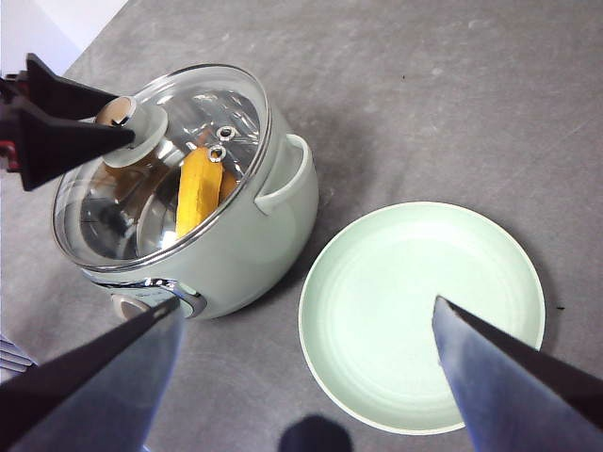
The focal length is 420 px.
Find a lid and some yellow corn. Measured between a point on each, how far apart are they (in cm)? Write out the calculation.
Lid: at (116, 202), depth ≈ 44.9 cm
Yellow corn: at (200, 173), depth ≈ 45.6 cm
Difference in the image plane ≈ 9.2 cm
Depth difference = 45.6 − 44.9 = 0.7 cm
Total distance = √(difference in the image plane² + depth difference²) = √(9.2² + 0.7²) = 9.2 cm
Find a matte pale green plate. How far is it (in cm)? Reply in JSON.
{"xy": [373, 284], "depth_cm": 39.9}
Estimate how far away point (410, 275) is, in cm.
39.0
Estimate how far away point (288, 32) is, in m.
0.686
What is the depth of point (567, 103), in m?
0.425
